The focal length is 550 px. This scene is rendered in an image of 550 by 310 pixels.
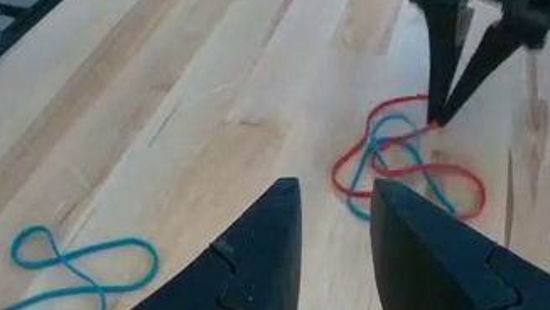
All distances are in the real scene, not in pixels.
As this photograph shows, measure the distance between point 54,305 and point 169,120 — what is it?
132 mm

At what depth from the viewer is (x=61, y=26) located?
433mm

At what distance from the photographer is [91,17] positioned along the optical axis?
441mm

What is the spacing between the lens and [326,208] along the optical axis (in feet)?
1.002

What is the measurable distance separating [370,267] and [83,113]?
21.1 cm

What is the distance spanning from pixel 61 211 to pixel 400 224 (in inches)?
10.46

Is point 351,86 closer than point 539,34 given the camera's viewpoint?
No

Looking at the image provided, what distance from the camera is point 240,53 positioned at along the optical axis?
1.314ft

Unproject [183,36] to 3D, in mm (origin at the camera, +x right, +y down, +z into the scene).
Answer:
(-70, -91, 418)

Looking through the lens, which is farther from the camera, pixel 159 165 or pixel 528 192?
pixel 159 165

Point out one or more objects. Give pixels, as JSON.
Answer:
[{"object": "blue band", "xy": [85, 267]}]

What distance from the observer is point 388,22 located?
419 millimetres

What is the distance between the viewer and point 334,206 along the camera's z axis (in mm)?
306

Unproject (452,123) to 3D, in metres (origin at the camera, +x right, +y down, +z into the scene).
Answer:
(0.112, -0.020, 0.343)

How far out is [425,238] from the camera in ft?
0.260

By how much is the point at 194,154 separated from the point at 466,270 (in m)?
0.278

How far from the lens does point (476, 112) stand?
0.349 m

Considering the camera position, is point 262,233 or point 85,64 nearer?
point 262,233
